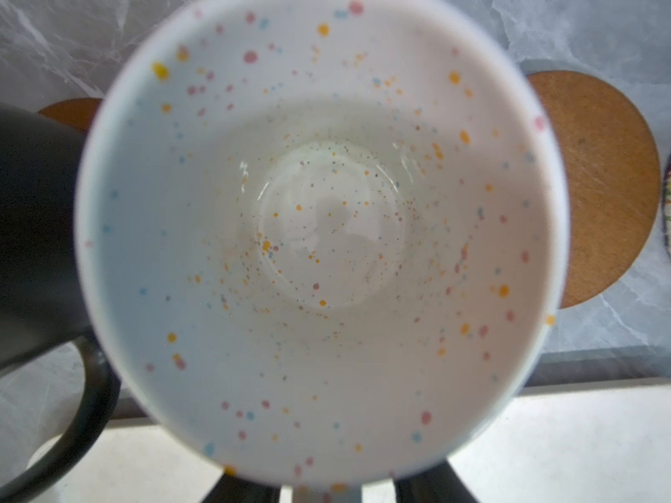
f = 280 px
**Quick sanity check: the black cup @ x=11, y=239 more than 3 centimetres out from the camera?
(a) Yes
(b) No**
(a) Yes

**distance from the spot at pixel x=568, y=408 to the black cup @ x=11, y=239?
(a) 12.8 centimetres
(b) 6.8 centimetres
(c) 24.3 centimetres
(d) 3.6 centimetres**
(c) 24.3 centimetres

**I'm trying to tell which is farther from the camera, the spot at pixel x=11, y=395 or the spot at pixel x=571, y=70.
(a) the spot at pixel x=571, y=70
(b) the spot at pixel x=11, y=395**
(b) the spot at pixel x=11, y=395

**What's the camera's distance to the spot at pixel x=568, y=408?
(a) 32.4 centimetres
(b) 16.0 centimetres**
(b) 16.0 centimetres

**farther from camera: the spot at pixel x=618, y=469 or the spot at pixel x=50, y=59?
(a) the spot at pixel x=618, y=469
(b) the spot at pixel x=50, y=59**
(a) the spot at pixel x=618, y=469

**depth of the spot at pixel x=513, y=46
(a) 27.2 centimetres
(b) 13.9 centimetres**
(b) 13.9 centimetres

